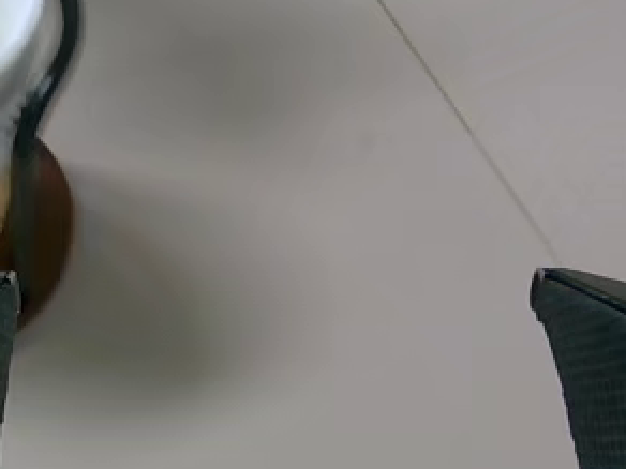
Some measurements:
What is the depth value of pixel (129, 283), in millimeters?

315 millimeters, roughly.

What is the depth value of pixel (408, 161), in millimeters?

384 millimeters, roughly.

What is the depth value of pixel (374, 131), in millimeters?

384 millimeters, roughly.

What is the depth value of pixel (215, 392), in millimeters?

309 millimeters, roughly.

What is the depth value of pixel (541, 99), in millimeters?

426 millimeters, roughly.

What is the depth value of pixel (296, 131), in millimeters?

370 millimeters, roughly.

